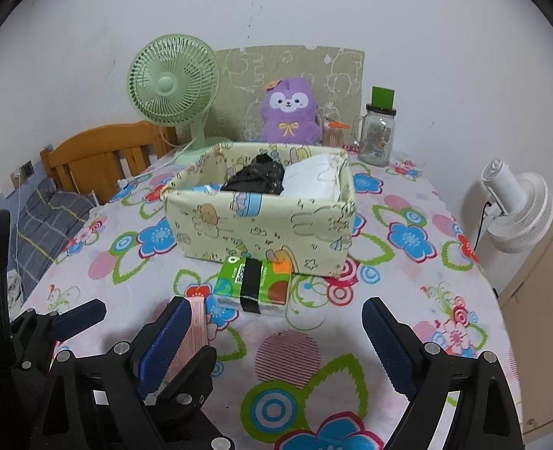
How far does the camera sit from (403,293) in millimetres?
224

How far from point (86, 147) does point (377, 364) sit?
1.123m

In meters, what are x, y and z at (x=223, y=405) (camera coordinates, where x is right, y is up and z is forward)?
(-0.043, -0.146, 0.143)

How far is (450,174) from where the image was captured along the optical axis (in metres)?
0.585

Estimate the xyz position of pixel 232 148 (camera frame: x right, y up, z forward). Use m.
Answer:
(-0.065, 0.115, 0.329)

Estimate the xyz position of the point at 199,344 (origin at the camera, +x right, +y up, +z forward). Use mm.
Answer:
(-70, -107, 180)

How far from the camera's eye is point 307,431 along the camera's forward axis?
0.408 ft

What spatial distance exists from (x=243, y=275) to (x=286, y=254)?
4.8 centimetres

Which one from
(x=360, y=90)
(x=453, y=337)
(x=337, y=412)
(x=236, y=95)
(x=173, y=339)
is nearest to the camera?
(x=173, y=339)

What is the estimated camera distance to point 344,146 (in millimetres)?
598

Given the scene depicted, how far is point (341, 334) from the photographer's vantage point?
195 millimetres

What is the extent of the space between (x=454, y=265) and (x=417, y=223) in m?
0.096

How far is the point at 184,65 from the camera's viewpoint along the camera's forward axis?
1.141 ft

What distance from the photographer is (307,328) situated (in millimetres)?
202

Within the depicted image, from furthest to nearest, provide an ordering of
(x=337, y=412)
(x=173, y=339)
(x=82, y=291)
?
(x=82, y=291) → (x=337, y=412) → (x=173, y=339)

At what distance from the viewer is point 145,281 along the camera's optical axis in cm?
24.8

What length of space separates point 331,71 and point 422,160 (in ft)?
1.233

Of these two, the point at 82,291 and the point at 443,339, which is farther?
the point at 82,291

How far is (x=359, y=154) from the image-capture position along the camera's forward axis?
0.515 meters

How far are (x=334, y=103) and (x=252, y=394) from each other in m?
0.640

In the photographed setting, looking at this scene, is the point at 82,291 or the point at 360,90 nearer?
the point at 82,291

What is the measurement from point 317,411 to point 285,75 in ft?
2.202

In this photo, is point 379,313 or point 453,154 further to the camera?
point 453,154
